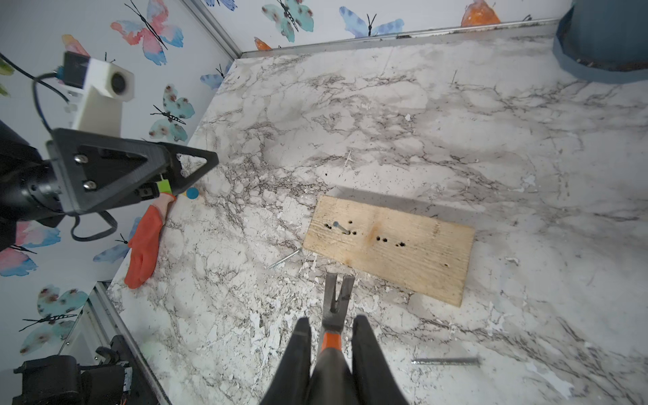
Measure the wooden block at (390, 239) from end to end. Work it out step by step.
Physical span ≈ 19.6 cm
Opposite edges: (314, 212), (467, 268)
Apparent span = √((467 - 314)² + (268 - 212)²) = 163 px
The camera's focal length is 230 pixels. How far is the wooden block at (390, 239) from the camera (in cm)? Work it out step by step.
Distance = focal length × physical span / apparent span = 230 × 19.6 / 163 = 27.7 cm
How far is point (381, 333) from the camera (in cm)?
28.0
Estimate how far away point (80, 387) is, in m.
0.36
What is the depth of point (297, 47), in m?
0.59
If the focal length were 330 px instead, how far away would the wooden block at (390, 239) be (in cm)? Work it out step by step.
Distance = focal length × physical span / apparent span = 330 × 19.6 / 163 = 39.7 cm
